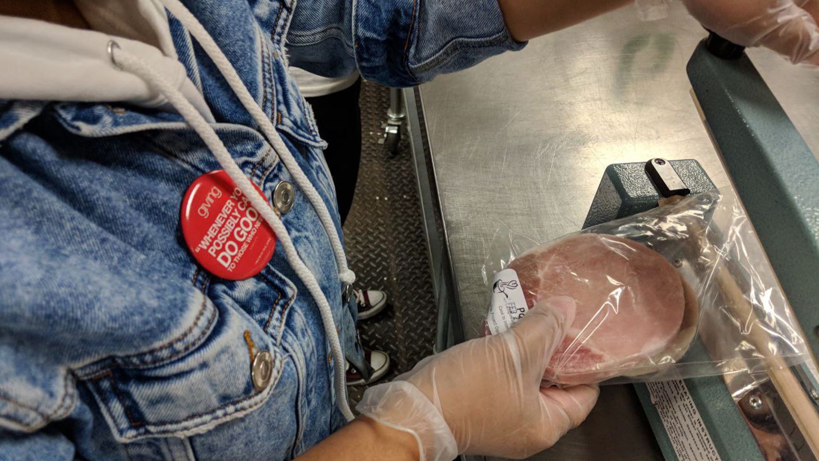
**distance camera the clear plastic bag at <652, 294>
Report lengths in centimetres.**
47.7 cm.

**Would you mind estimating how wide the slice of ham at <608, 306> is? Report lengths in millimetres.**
136 mm.

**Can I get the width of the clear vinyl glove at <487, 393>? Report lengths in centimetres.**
9.5 cm.

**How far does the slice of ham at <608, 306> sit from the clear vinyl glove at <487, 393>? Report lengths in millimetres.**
129 mm.

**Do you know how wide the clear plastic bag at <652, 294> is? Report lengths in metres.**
0.144 m.

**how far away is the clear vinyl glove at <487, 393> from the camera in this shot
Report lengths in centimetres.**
44.3 cm.

